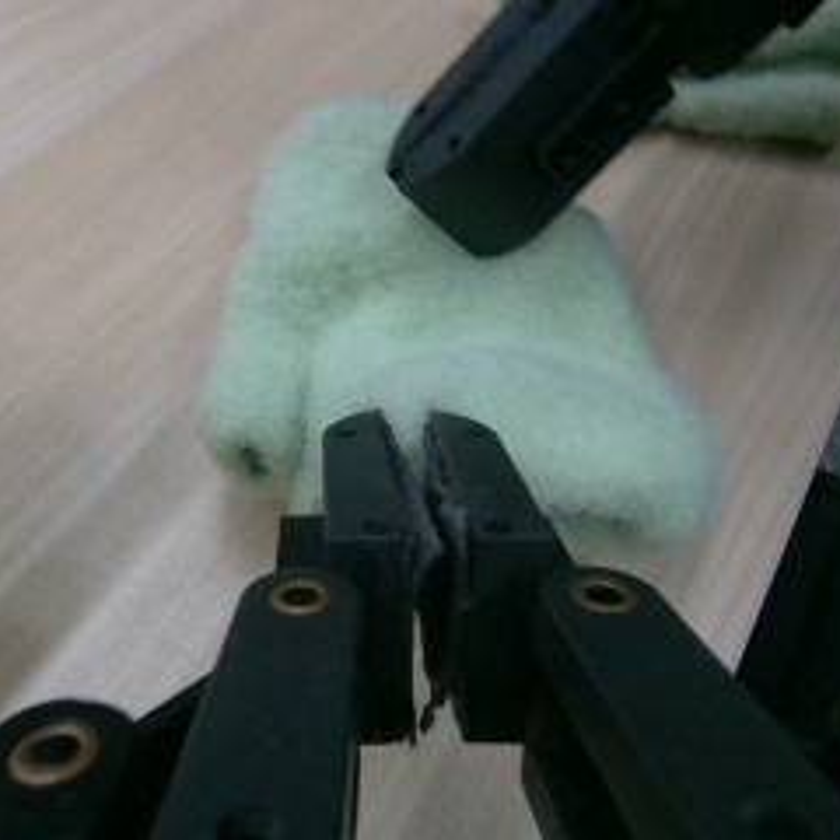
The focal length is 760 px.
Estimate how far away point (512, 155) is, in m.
0.11
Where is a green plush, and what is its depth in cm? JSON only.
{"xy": [407, 327], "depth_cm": 11.8}
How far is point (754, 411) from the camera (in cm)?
15.4
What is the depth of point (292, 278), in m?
0.14
